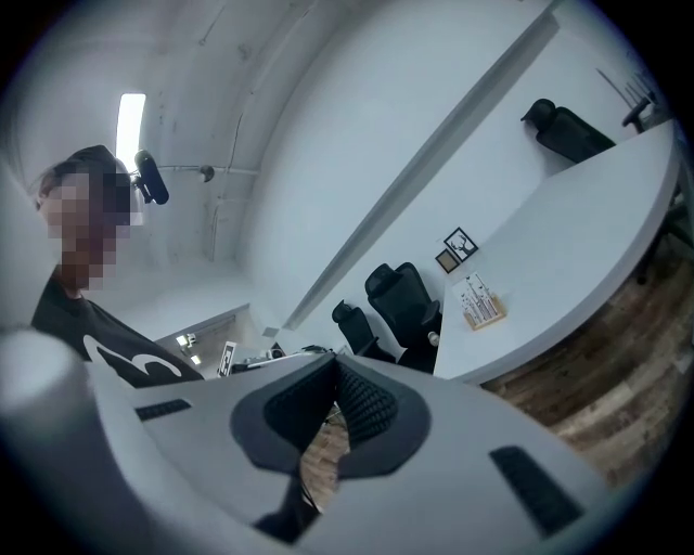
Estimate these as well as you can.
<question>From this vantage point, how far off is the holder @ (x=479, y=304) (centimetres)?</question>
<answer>approx. 35.0 centimetres</answer>
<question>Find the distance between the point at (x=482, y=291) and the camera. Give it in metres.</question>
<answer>approx. 0.343 metres</answer>
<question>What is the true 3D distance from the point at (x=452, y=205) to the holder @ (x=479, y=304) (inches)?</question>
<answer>approx. 35.5 inches</answer>
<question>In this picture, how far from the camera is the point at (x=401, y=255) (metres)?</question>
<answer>approx. 1.253 metres</answer>
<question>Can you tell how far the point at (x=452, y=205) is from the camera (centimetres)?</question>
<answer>approx. 94.7 centimetres</answer>
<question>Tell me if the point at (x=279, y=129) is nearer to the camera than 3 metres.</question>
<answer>yes</answer>
